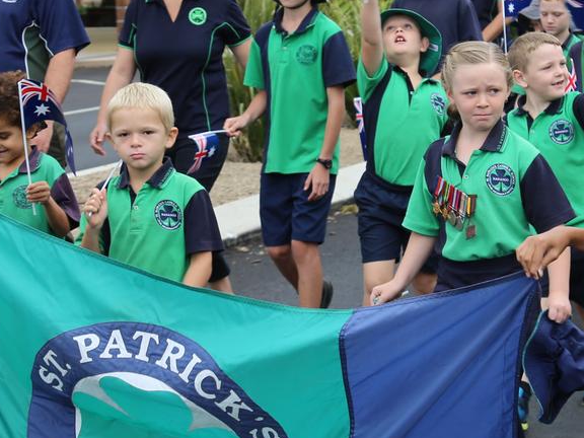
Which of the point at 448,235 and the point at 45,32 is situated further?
the point at 45,32

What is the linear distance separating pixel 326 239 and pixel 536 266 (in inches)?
263

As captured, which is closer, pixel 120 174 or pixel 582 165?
pixel 120 174

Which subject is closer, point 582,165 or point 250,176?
point 582,165

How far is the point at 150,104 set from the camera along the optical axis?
5.03 metres

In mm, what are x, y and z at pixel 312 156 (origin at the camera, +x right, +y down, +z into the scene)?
(108, -324, 7228)

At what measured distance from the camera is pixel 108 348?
164 inches

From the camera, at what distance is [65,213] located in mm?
5206

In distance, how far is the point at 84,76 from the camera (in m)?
24.5

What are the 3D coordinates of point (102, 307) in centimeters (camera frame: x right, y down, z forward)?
(-57, 27, 420)

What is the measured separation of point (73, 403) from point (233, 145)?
10039 millimetres

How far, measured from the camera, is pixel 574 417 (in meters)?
6.34

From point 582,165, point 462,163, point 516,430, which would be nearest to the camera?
point 516,430

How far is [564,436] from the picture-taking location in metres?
6.06

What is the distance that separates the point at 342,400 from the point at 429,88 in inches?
118

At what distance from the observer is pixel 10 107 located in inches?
200

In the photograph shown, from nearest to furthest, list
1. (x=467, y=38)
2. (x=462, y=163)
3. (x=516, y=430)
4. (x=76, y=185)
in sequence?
1. (x=516, y=430)
2. (x=462, y=163)
3. (x=467, y=38)
4. (x=76, y=185)

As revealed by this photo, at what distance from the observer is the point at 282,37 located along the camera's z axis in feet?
23.7

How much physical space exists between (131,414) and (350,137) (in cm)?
1195

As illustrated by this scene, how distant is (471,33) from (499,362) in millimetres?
4892

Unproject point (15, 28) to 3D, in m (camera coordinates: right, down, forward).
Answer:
(-1.25, -0.86, 6.30)

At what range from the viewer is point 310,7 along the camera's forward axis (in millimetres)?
7263

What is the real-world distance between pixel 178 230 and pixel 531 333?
5.15 ft
